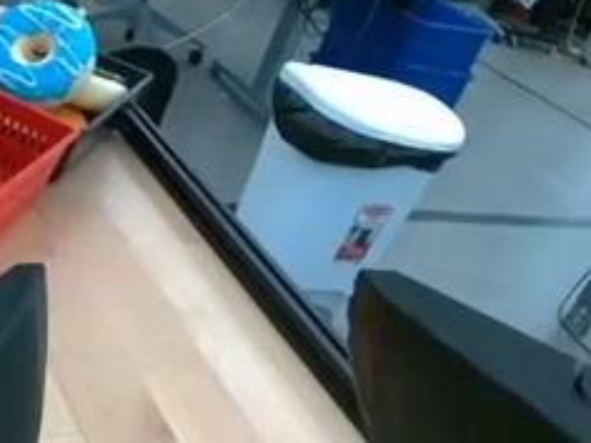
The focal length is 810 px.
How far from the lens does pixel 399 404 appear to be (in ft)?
0.32

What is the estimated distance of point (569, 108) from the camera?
5.05 meters

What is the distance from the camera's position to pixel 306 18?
3.20 metres

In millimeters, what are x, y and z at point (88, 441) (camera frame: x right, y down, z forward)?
(-95, 102, 370)

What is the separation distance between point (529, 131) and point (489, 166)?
2.634 feet

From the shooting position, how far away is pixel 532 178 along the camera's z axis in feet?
12.52

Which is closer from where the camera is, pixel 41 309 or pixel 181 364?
pixel 41 309

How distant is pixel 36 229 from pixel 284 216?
4.742ft

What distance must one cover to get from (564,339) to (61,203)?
2.40m

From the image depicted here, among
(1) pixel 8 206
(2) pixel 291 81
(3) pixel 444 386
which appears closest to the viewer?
(3) pixel 444 386

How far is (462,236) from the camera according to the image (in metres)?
3.06

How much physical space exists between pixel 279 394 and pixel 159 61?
1.191ft

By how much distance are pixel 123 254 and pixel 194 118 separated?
2589 millimetres

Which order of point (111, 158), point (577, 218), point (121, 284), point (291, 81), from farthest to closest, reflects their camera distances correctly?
point (577, 218)
point (291, 81)
point (111, 158)
point (121, 284)

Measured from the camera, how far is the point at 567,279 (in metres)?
3.12

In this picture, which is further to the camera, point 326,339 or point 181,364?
point 326,339

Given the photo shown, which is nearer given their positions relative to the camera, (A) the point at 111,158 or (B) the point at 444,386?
(B) the point at 444,386

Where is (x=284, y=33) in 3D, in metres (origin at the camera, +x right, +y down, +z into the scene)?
(-0.051, -0.726, 3.147)

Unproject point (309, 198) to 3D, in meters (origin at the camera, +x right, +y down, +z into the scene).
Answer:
(0.022, -0.052, 1.870)

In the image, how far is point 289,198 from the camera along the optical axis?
189.2 cm

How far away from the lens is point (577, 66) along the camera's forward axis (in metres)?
5.79

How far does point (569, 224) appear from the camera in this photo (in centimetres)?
358.3

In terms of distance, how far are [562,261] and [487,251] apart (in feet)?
1.23
